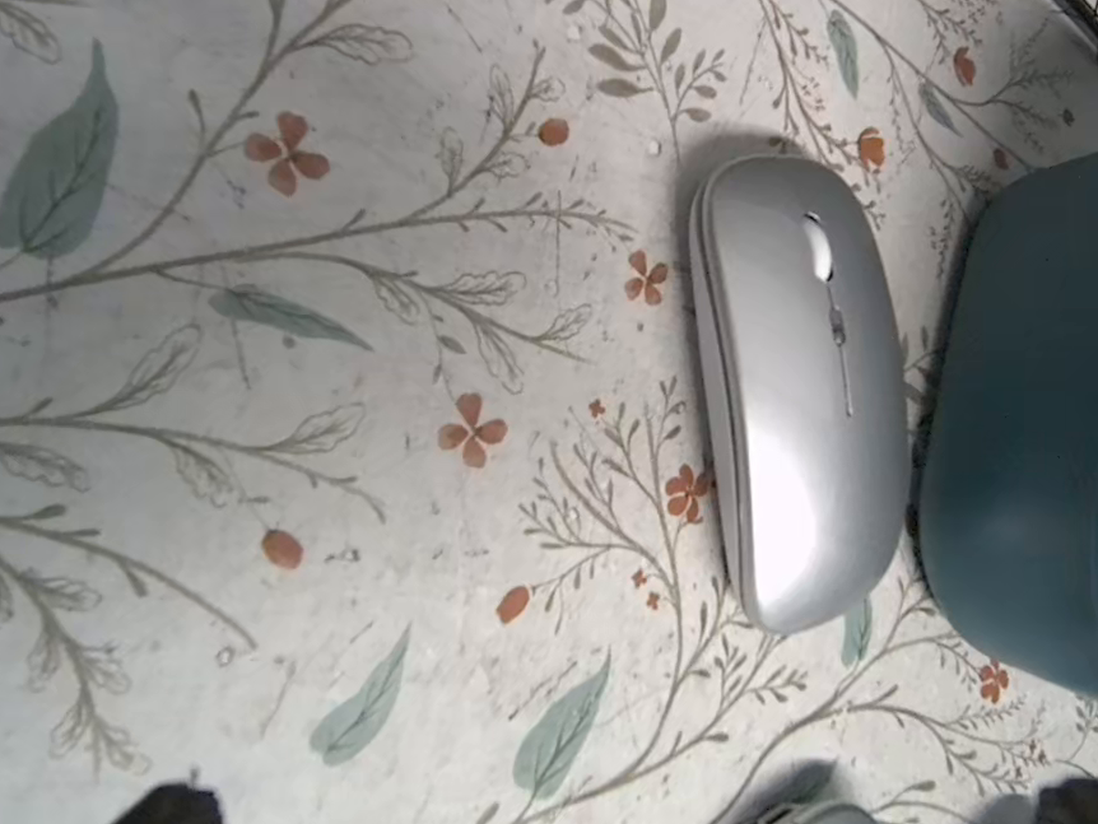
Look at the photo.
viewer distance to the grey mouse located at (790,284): 19.9 cm
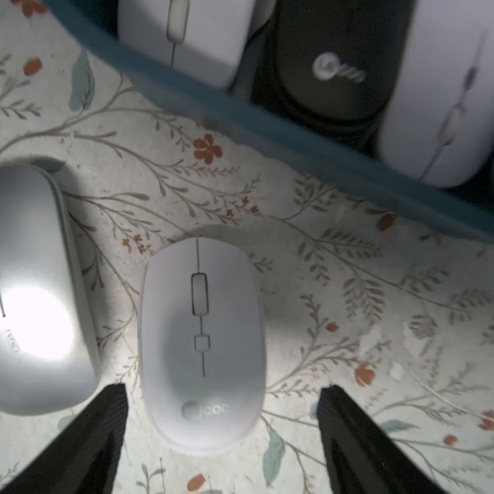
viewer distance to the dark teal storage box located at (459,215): 8.2 cm
